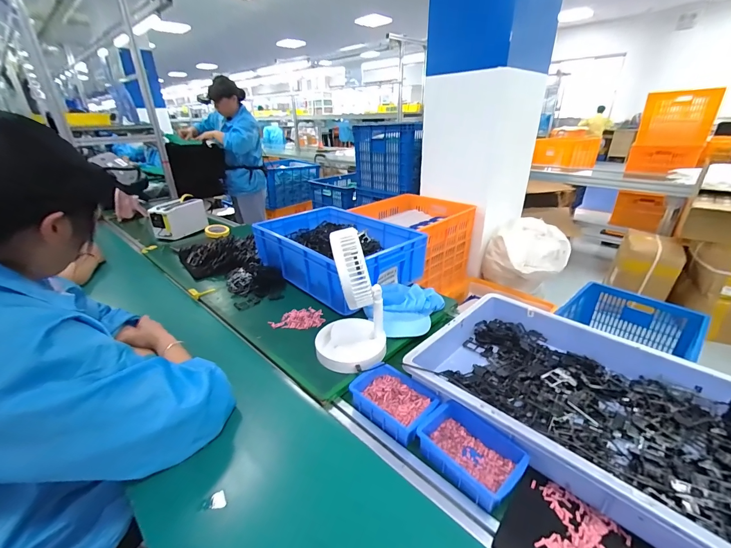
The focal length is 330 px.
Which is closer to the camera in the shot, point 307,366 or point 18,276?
point 18,276

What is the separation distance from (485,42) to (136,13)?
4.689ft

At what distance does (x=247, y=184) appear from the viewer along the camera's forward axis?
86.50 inches

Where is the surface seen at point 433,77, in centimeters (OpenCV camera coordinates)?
(30.1, -87.0, 144.3)

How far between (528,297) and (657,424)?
42.68 inches

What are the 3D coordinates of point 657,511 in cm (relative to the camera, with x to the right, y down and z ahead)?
(33.5, 27.3, 37.6)

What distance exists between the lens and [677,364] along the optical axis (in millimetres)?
612

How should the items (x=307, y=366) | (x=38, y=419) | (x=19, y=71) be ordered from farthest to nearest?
1. (x=19, y=71)
2. (x=307, y=366)
3. (x=38, y=419)

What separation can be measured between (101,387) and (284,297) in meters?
0.577

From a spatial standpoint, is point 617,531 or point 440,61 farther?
point 440,61

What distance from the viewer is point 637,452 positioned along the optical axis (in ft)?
1.674

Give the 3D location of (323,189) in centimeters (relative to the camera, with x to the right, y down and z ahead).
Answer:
(-30.4, -60.3, 234.5)

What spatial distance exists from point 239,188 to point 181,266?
47.38 inches

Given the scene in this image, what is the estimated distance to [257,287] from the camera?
3.275 feet

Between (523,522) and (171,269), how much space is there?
121.8cm

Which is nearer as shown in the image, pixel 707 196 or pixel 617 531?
pixel 617 531

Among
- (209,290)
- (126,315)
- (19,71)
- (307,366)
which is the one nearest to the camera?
(307,366)

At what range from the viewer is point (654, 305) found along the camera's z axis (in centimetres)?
165.2

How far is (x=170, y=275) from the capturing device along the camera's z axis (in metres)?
1.138

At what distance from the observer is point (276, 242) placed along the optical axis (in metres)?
1.024

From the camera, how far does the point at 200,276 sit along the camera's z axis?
1092mm

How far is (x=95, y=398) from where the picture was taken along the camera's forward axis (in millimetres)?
422

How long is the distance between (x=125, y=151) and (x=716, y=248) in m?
3.634
